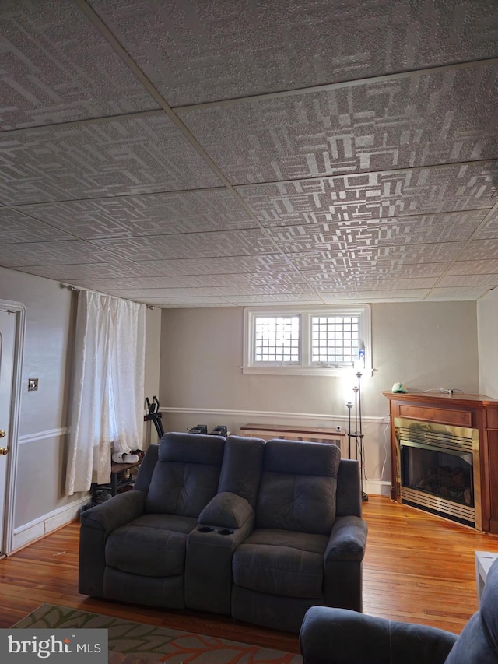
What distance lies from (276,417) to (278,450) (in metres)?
2.43

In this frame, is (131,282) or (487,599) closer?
(487,599)

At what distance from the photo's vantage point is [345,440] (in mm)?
5469

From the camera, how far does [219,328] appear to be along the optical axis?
615cm

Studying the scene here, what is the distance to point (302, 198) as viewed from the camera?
198 centimetres

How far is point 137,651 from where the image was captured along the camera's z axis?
7.82ft

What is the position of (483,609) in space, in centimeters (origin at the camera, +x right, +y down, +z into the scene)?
(76, 90, 138)

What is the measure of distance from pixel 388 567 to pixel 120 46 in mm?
3872

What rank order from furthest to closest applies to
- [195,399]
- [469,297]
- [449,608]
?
[195,399] → [469,297] → [449,608]

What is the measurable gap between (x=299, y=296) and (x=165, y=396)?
103 inches

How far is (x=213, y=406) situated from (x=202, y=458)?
8.37ft

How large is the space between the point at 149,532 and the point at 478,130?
2.94 metres

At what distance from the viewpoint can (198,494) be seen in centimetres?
341

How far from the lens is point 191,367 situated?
6.23 metres

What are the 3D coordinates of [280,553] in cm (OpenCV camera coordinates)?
(20, 139, 267)

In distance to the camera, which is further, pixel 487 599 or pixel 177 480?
pixel 177 480

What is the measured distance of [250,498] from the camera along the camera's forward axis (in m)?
3.30

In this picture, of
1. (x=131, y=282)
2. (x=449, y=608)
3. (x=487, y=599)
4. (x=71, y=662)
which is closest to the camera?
(x=487, y=599)

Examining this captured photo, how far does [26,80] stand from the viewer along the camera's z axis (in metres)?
1.15

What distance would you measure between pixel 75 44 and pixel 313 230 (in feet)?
5.39

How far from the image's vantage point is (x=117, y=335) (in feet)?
16.6

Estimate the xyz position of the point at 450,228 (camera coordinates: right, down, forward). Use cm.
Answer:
(114, -58, 240)

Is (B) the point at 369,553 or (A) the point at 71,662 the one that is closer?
(A) the point at 71,662
